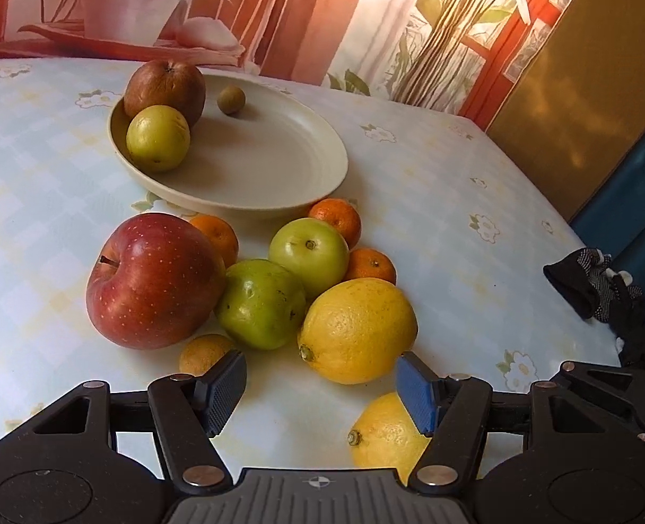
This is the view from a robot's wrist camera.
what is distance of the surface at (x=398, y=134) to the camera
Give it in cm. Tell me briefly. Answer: The surface at (x=398, y=134) sits 46.5 centimeters from the camera.
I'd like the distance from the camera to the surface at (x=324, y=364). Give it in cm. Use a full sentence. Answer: The distance between the lens and the surface at (x=324, y=364) is 19.1 centimeters.
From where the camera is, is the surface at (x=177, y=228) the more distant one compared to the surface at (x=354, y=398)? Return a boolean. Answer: False
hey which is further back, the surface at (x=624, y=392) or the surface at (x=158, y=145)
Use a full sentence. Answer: Of the surface at (x=624, y=392) and the surface at (x=158, y=145), the one farther from the camera is the surface at (x=158, y=145).
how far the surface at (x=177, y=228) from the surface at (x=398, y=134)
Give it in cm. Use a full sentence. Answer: Taking depth into account, the surface at (x=177, y=228) and the surface at (x=398, y=134) are 36.8 centimeters apart.
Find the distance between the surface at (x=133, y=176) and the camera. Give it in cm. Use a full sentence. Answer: The picture puts the surface at (x=133, y=176) at a depth of 25.8 centimeters.
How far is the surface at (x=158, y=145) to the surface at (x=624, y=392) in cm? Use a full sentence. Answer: Measured point to point, the surface at (x=158, y=145) and the surface at (x=624, y=392) are 31.0 centimeters apart.
